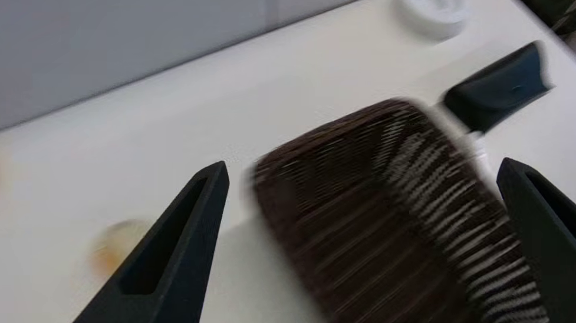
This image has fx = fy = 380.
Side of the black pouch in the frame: right.
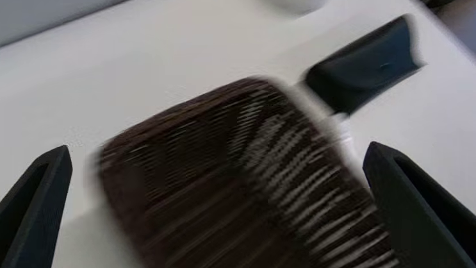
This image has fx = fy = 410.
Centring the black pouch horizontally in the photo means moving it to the left.
